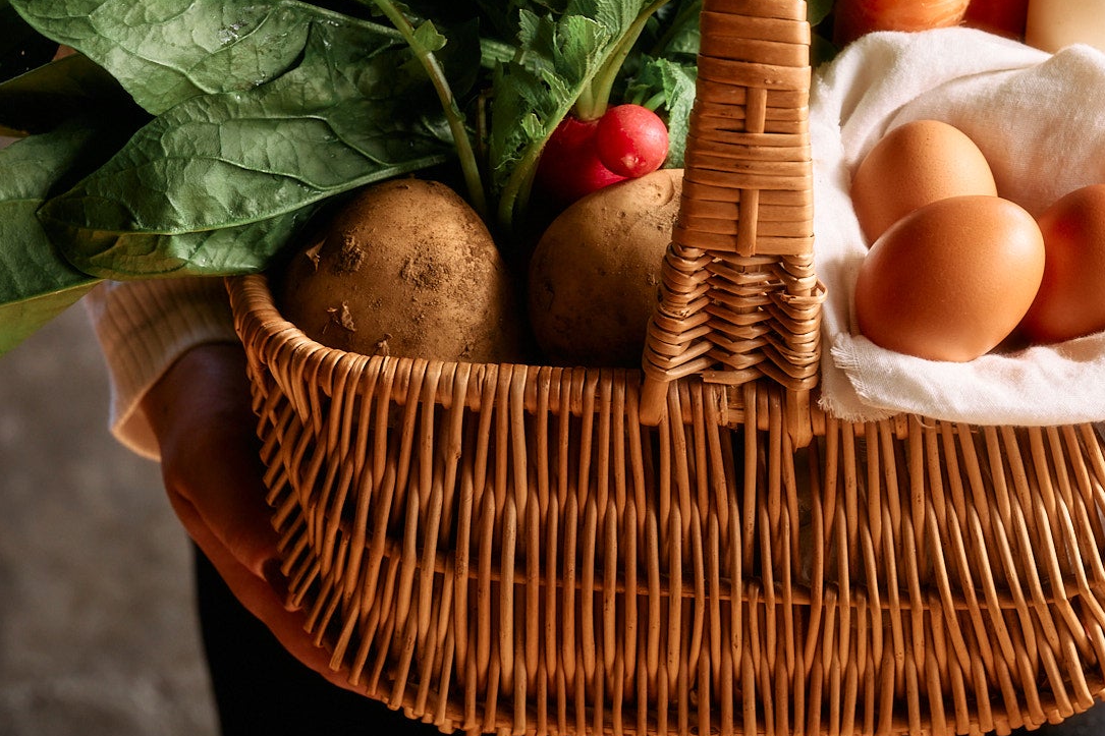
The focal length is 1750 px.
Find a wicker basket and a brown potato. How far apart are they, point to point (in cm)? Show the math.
Wicker basket: pixel (714, 456), depth ≈ 50.6 cm
Brown potato: pixel (403, 277), depth ≈ 54.6 cm
Gap across the image ≈ 11.0 cm
Depth gap = 54.6 − 50.6 = 4.0 cm
Distance = √(gap across the image² + depth gap²) = √(11.0² + 4.0²) = 11.7 cm
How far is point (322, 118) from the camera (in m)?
0.575
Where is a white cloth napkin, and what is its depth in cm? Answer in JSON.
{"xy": [1036, 169], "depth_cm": 56.2}
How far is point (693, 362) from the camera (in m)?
0.493
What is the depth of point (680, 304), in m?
0.475
